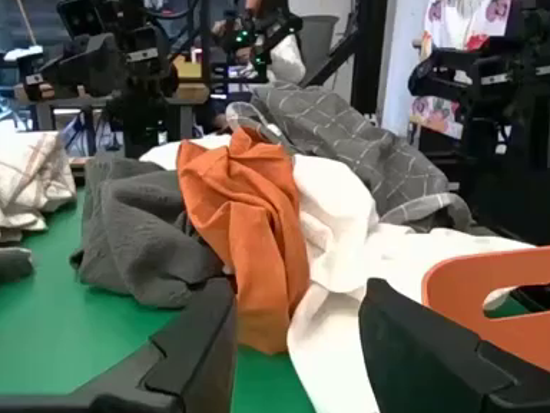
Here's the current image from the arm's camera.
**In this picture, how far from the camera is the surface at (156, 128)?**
approx. 701 millimetres

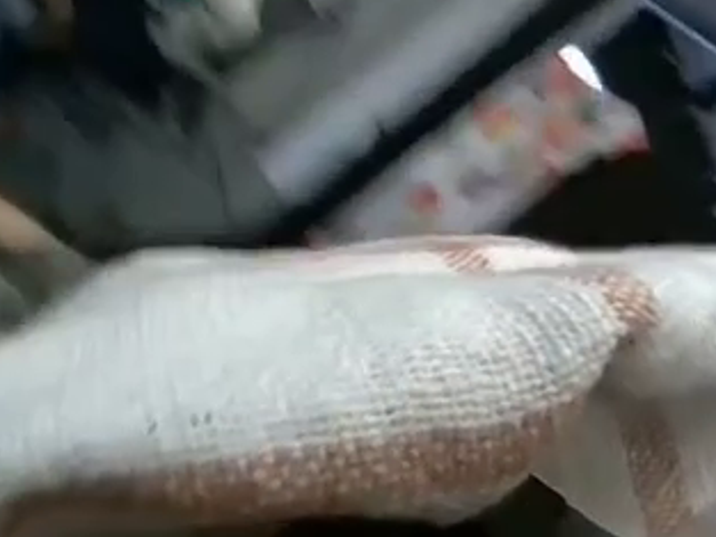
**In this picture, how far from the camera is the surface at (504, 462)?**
approx. 70 millimetres

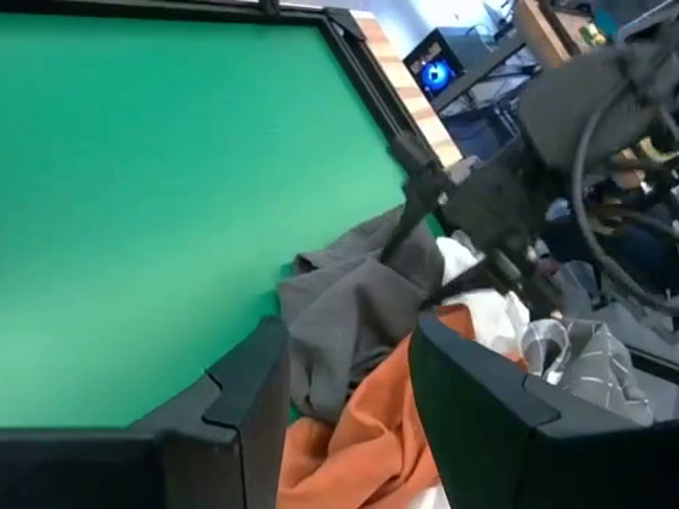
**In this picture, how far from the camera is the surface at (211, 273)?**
approx. 400 millimetres

